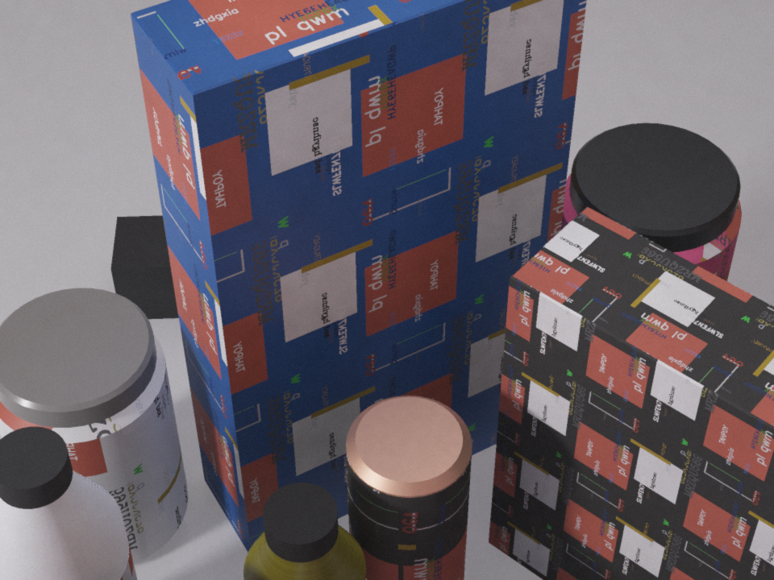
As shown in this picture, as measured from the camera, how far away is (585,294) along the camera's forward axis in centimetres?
59.3

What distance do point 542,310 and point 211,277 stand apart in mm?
134

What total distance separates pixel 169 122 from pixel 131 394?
146mm

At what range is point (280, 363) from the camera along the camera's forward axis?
643 mm

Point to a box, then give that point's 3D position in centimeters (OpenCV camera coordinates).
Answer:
(348,212), at (-1.6, -3.2, 60.2)

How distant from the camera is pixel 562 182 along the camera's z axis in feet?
2.17

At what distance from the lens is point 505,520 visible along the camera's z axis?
0.72m

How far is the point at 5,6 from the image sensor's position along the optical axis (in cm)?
105.4

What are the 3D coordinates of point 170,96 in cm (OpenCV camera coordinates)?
(-8.0, -7.2, 54.6)

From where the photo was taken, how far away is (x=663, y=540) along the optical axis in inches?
25.00

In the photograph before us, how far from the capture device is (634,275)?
0.60 m

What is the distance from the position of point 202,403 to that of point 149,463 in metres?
0.04

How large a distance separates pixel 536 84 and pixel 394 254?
9.4 cm

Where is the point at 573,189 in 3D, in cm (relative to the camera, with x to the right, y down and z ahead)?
(9.1, -4.9, 71.7)

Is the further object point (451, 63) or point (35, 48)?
point (35, 48)

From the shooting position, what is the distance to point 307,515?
59.1cm

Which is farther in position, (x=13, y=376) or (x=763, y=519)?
(x=13, y=376)

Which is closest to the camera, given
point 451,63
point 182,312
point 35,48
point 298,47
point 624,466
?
point 298,47
